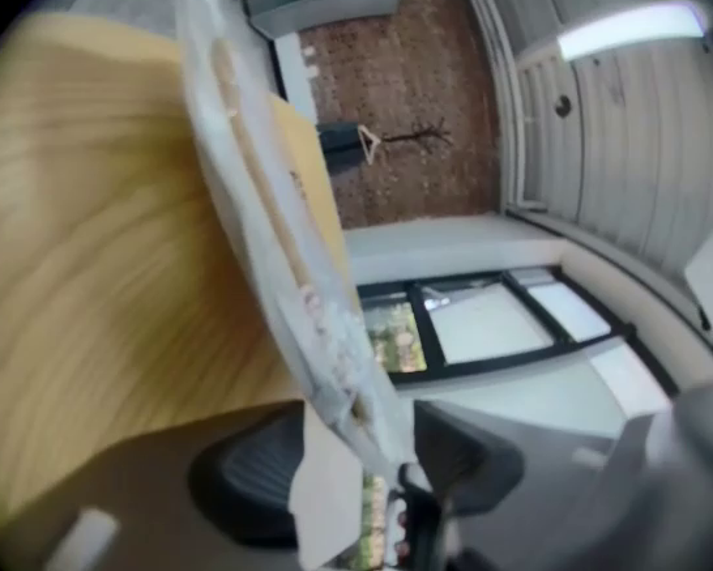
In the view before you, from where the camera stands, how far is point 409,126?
1.93 m

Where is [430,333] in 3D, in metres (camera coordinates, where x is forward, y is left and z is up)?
(1.103, -0.440, -0.283)

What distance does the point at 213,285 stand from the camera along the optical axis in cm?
10.5

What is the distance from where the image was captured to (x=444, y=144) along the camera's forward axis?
1.99 m

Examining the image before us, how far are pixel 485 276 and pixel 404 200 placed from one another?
4.524 feet

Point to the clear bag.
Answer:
[268,233]

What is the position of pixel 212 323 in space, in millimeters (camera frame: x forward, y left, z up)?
(99, 84, -20)

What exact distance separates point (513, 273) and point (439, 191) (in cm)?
136.9

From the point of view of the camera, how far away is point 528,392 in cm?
70.1

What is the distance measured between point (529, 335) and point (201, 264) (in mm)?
1579

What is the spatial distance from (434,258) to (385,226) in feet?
3.43

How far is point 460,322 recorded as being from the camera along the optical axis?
133.0cm

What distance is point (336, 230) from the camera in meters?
0.46

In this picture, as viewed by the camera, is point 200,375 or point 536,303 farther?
point 536,303

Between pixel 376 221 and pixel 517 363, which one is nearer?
pixel 517 363

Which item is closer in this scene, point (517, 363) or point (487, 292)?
point (517, 363)

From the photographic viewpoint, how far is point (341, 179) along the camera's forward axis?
2.27 meters

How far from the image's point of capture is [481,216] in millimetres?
2321
